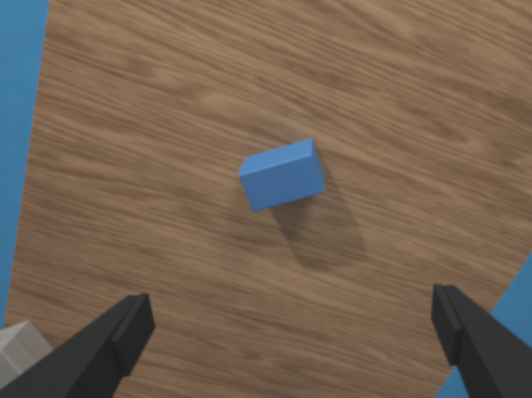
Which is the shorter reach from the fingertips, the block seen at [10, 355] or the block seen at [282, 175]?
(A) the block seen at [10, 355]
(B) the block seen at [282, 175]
(B) the block seen at [282, 175]
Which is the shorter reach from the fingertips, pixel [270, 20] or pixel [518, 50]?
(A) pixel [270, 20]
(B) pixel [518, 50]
(A) pixel [270, 20]
